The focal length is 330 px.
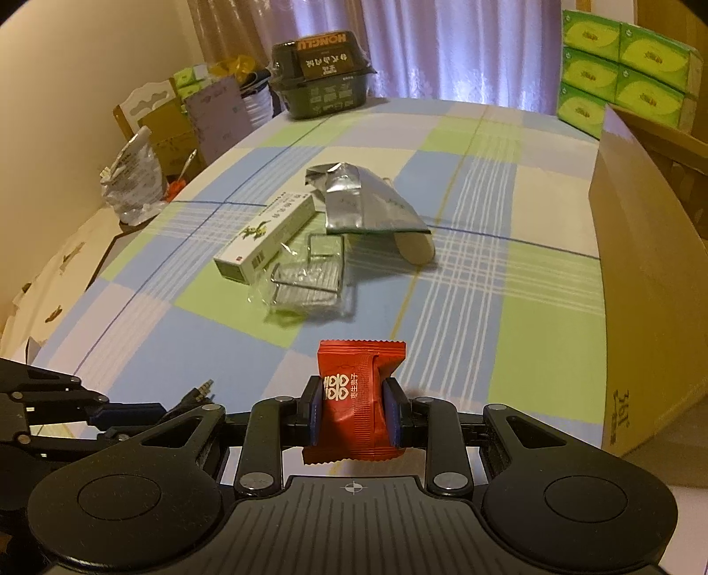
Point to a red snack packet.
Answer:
(354, 394)

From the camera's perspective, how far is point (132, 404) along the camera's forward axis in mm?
172

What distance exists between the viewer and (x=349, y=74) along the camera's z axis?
1.726ft

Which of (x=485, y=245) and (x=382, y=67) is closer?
(x=485, y=245)

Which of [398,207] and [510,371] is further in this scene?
[398,207]

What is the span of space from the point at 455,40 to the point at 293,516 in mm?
1607

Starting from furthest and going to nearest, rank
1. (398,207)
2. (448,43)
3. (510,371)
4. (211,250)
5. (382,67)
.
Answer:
(382,67)
(448,43)
(211,250)
(398,207)
(510,371)

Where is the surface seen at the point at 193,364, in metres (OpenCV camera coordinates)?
(-0.131, 0.047, 0.248)

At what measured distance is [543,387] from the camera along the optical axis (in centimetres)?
19.3

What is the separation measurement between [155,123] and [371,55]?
0.970 metres

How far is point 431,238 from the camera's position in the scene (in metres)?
0.293

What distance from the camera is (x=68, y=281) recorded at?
911 mm

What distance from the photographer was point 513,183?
35.3 cm

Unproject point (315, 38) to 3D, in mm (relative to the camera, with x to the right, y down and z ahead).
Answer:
(-68, -498, 464)

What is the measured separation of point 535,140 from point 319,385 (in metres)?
0.525

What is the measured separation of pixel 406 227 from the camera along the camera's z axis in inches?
10.10

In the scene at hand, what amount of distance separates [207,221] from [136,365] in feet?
0.718

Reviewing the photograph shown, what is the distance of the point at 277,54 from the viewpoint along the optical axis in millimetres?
482
